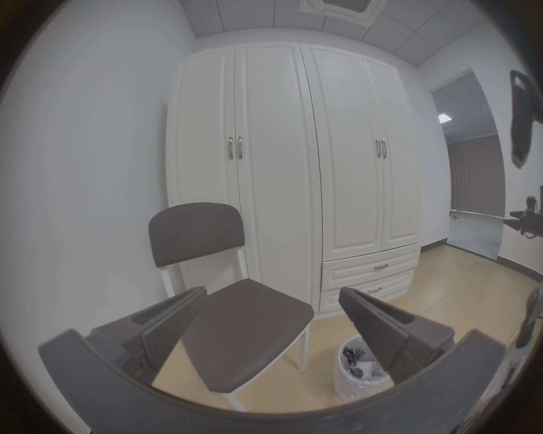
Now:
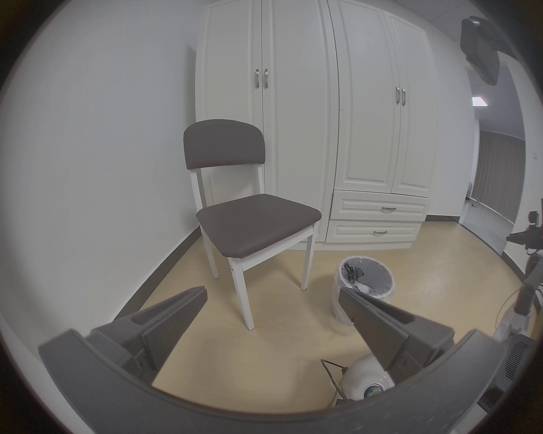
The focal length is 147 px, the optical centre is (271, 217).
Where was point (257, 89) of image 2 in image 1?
[231, 161]
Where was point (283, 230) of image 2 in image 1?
[273, 350]
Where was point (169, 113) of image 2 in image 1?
[141, 183]
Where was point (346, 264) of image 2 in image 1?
[345, 349]
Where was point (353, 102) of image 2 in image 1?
[335, 166]
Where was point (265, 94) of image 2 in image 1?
[241, 166]
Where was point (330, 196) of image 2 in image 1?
[319, 269]
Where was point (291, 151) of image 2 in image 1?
[273, 228]
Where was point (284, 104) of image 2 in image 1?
[261, 177]
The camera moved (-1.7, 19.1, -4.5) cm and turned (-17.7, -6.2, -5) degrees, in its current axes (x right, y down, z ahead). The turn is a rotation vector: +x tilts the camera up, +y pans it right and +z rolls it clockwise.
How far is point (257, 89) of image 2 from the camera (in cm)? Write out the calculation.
In image 1: (231, 161)
Lens distortion: too large to triangulate
Depth ~ 60.8 cm
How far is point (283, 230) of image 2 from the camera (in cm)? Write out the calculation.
In image 1: (273, 350)
Lens distortion: too large to triangulate
Depth ~ 41.4 cm
